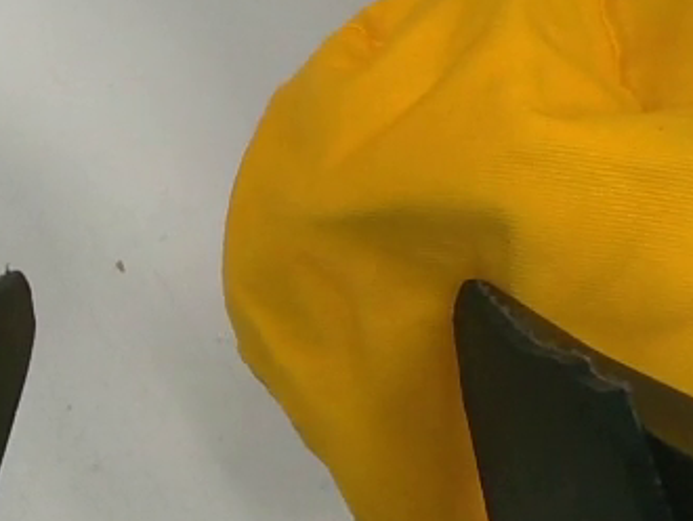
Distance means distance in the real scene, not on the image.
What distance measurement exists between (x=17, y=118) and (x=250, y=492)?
261 millimetres

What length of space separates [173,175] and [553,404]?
0.362 metres

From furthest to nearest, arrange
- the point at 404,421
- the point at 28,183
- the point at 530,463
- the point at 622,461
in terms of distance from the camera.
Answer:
the point at 28,183 → the point at 404,421 → the point at 530,463 → the point at 622,461

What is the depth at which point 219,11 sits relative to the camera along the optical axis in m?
0.449

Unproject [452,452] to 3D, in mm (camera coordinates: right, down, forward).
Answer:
(20, 36, 159)

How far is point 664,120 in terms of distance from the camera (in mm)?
142

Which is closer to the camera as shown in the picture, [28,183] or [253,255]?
[253,255]

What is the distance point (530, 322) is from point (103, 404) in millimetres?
348

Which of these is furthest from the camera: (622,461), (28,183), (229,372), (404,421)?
(28,183)

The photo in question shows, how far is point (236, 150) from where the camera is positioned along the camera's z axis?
1.418ft

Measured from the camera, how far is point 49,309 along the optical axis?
1.476ft

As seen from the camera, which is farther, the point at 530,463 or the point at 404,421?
the point at 404,421

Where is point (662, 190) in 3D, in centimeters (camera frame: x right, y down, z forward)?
(5.0, -1.1, 13.5)

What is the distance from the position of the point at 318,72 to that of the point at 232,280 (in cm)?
4.9

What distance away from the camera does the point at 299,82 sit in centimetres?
17.7

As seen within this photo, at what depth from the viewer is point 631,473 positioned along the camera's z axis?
84 millimetres

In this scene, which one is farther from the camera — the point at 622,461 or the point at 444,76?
the point at 444,76

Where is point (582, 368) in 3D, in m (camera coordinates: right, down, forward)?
(0.029, 0.013, 0.106)

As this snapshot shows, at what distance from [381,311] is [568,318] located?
3.4 centimetres

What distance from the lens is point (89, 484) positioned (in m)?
0.425

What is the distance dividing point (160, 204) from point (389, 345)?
0.307m

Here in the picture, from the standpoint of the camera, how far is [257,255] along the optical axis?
173 millimetres

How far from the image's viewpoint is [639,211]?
135 mm
